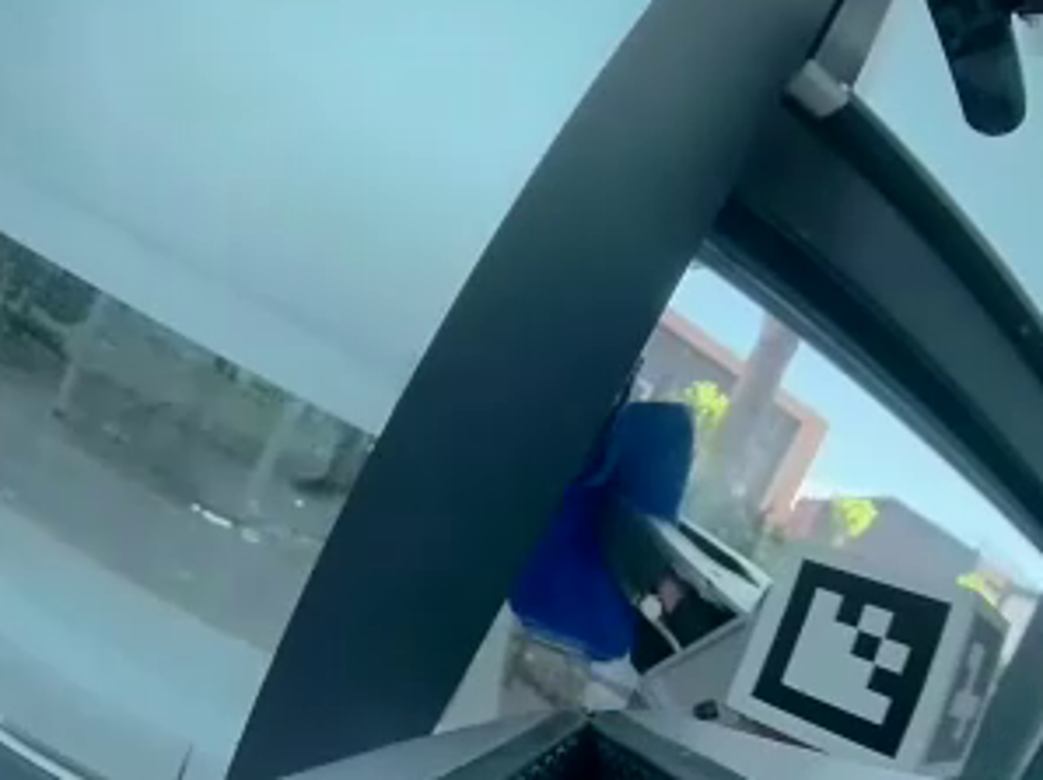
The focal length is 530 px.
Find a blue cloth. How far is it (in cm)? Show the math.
Position in the image: (568, 592)
Endpoints: (564, 641), (649, 404)
Apparent span = sqrt((649 - 564)^2 + (641 - 404)^2) = 252 px
Real span ≈ 13.6 cm
Distance from the camera = focal length * real span / apparent span = 530 * 13.6 / 252 = 28.6 cm
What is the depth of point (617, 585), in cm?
26.6
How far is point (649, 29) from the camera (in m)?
0.200
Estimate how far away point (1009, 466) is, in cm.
41.6
